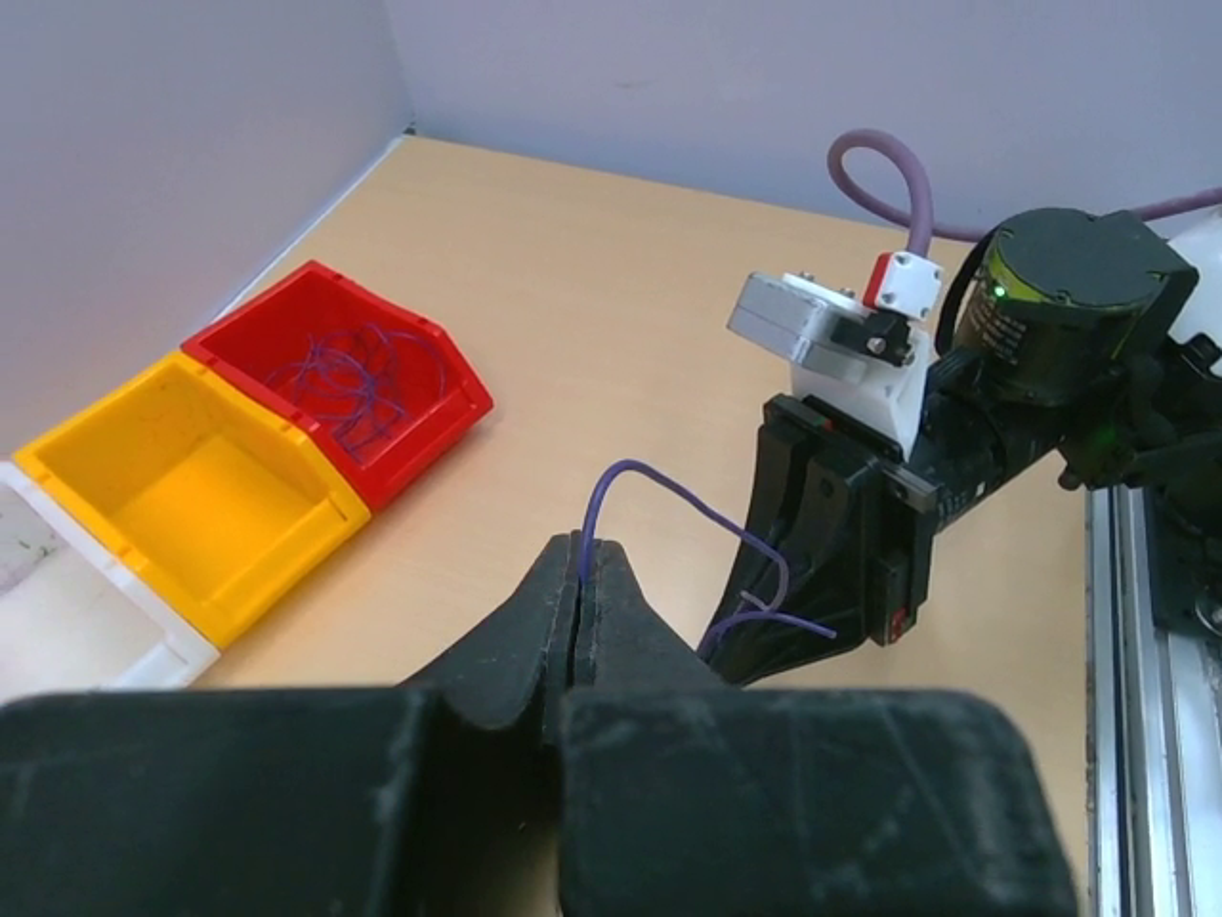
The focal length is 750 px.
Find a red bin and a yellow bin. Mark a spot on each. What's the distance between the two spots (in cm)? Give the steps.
Red bin: pixel (358, 371), depth ≈ 58.4 cm
Yellow bin: pixel (205, 491), depth ≈ 53.3 cm
Gap in the image plane ≈ 13.1 cm
Depth gap = 58.4 − 53.3 = 5.1 cm
Straight-line distance = √(gap in the image plane² + depth gap²) = √(13.1² + 5.1²) = 14.1 cm
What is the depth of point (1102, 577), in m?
0.487
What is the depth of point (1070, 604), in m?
0.476
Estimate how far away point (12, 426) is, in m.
0.514
